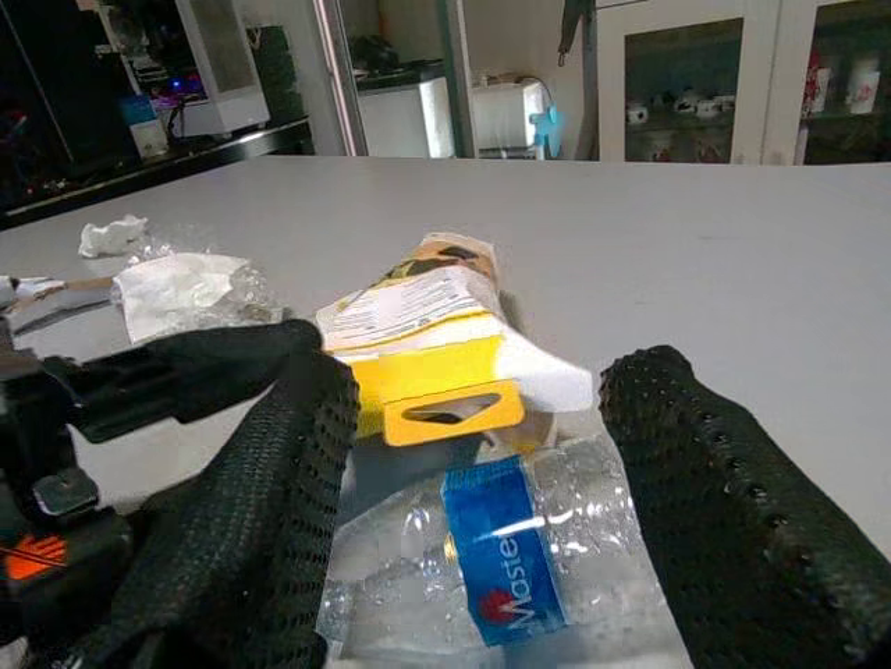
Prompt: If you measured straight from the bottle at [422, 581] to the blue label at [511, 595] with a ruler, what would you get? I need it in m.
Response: About 0.025 metres.

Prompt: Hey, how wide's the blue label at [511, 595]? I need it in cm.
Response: About 2.2 centimetres.

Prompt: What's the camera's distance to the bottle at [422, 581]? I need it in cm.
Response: About 15.3 centimetres.

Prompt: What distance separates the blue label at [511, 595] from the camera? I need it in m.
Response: About 0.145 metres.

